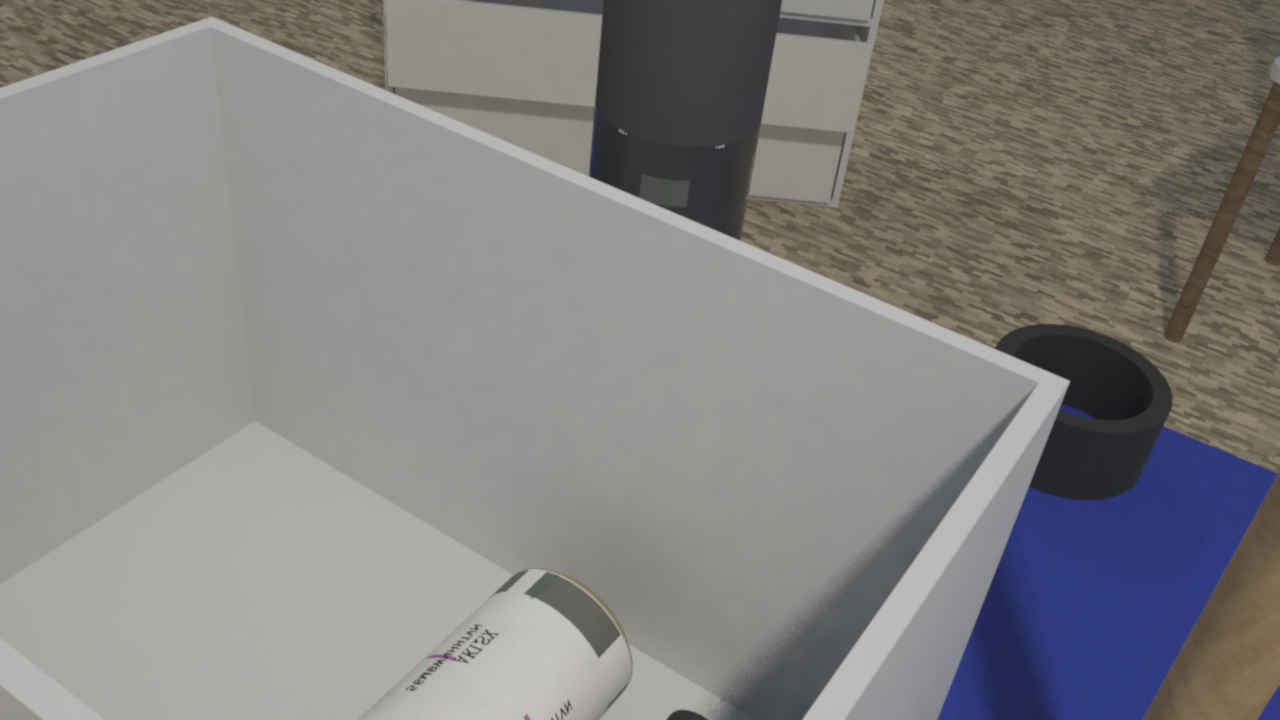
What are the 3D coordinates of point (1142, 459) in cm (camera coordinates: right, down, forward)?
(27.0, 5.4, 67.0)

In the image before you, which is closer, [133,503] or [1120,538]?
[133,503]

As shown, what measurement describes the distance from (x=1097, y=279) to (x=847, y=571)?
1773 mm

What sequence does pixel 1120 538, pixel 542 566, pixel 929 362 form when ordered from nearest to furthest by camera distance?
1. pixel 929 362
2. pixel 542 566
3. pixel 1120 538

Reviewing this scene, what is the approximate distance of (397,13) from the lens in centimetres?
191.7

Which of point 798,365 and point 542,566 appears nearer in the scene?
point 798,365

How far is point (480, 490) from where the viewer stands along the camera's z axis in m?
0.569

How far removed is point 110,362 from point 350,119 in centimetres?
16.2

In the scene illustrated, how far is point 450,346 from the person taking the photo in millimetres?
532

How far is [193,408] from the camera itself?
0.610 meters

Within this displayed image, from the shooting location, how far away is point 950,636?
0.394 metres

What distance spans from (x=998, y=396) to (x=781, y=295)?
78 mm

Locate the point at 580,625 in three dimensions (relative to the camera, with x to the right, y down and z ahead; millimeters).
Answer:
(-23, 103, 485)

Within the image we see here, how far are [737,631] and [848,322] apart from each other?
16.5cm

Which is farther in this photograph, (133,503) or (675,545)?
(133,503)

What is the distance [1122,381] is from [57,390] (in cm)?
55.2

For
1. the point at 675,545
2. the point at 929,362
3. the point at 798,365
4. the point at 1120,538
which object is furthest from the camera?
the point at 1120,538

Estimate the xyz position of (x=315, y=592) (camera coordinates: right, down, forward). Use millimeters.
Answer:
(-147, 106, 566)

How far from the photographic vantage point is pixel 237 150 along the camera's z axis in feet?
1.812

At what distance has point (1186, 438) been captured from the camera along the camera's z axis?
0.726m

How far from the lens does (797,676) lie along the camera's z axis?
0.505 metres

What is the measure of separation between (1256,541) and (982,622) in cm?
25.0

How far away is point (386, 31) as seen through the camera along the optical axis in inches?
79.12
